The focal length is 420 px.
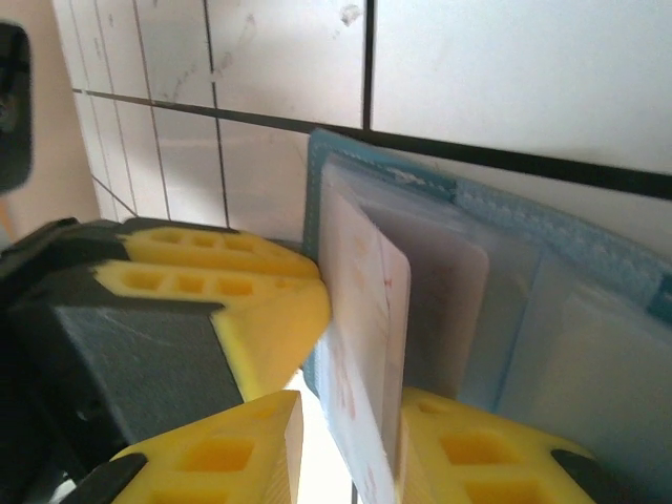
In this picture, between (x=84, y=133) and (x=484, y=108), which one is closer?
(x=484, y=108)

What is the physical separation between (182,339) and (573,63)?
9.7 cm

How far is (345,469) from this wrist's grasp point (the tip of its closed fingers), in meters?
0.094

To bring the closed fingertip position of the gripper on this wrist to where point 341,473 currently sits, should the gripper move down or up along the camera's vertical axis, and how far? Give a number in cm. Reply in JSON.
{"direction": "down", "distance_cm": 5.7}

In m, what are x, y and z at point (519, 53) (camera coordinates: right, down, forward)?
(0.034, -0.037, 0.076)

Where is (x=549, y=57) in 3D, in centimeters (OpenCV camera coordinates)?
(3.7, -3.5, 7.2)

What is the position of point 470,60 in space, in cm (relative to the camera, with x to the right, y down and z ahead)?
(2.7, -4.0, 8.3)

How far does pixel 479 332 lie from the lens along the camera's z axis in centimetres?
9.3

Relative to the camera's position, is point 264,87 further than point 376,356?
Yes

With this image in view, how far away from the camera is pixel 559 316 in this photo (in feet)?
0.257

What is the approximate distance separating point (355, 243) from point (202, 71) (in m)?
0.131

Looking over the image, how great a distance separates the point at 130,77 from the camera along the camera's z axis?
0.277 m

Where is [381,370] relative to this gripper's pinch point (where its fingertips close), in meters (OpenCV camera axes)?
(0.008, -0.008, 0.002)

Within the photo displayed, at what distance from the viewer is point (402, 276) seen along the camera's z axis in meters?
0.082

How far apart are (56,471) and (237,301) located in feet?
0.231

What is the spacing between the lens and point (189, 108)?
209 mm

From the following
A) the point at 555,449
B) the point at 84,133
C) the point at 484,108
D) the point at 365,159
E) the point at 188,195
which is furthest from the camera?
the point at 84,133

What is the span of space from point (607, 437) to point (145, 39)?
276mm

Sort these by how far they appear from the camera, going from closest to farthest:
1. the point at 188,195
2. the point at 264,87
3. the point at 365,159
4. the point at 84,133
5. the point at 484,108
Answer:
1. the point at 484,108
2. the point at 365,159
3. the point at 264,87
4. the point at 188,195
5. the point at 84,133

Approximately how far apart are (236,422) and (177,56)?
19.4 centimetres

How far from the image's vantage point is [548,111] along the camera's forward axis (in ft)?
0.243

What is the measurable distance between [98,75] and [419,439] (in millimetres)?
404

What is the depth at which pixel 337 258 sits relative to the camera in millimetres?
119

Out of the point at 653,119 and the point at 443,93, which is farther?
the point at 443,93

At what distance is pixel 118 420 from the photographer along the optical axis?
10.5cm

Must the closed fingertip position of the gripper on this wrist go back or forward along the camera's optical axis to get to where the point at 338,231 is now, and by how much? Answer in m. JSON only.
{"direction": "forward", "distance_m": 0.023}

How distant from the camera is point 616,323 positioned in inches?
2.80
